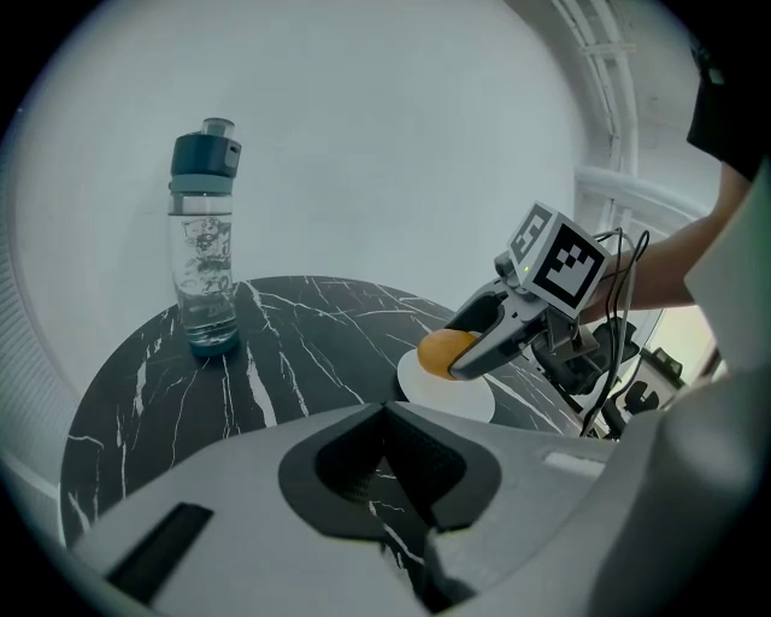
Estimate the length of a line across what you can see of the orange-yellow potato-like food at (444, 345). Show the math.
Physical span ≈ 5.8 cm
Edge pixels: (430, 373), (453, 331)
Apparent span = √((453 - 430)² + (373 - 331)²) = 48 px
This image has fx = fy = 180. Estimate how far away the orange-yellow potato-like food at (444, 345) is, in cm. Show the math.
Depth = focal length × physical span / apparent span = 180 × 5.8 / 48 = 21.8 cm
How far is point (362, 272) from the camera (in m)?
0.629
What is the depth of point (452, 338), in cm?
20.8
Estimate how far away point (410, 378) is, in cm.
23.9
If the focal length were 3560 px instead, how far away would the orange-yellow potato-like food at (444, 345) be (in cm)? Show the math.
Depth = focal length × physical span / apparent span = 3560 × 5.8 / 48 = 430.2 cm
